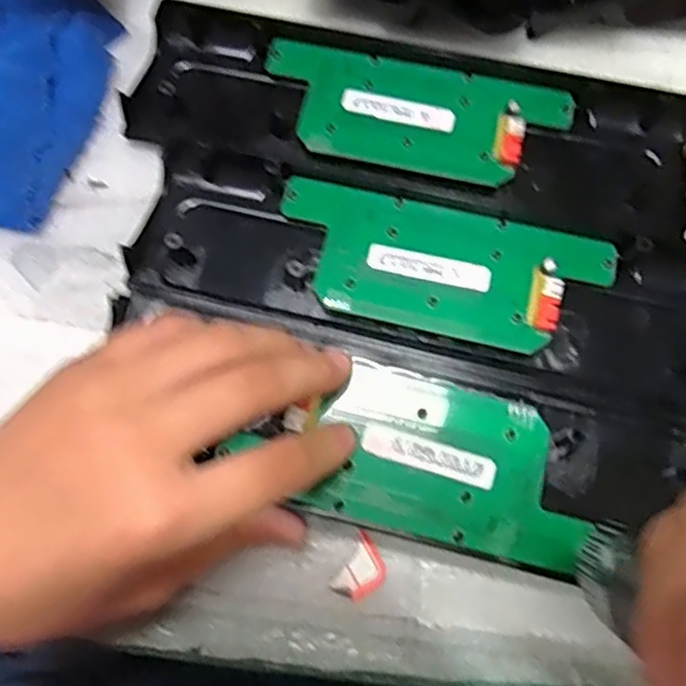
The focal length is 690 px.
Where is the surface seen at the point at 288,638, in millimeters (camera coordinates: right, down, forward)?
(-19, 105, 254)

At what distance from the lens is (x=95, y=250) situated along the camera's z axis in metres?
0.30

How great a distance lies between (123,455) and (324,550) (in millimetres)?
93

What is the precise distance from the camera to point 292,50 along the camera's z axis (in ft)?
1.00

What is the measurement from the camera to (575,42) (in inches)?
12.60

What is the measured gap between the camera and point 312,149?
0.29 m

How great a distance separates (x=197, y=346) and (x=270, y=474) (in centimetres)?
4.8

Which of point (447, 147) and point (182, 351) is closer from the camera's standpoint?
point (182, 351)

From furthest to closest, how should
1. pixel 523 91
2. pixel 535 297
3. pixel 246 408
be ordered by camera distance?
pixel 523 91 → pixel 535 297 → pixel 246 408

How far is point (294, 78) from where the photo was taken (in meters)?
0.30

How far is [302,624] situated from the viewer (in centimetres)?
25.5

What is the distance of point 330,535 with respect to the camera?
26.1cm

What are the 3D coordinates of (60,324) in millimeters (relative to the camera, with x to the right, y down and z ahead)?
(-116, -8, 285)

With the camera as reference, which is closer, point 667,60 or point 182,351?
point 182,351

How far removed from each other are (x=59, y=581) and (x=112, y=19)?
250 mm

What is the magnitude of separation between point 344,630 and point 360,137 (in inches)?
7.81

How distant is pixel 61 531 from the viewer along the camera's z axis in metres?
0.20

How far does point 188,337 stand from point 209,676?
0.26 metres

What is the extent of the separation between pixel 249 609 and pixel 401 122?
0.679ft

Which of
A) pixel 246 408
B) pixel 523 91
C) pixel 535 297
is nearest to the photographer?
pixel 246 408

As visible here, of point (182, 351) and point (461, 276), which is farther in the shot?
point (461, 276)

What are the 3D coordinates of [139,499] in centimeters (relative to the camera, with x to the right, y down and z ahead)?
(-5.6, 4.3, 19.6)

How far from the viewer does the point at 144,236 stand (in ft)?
0.94
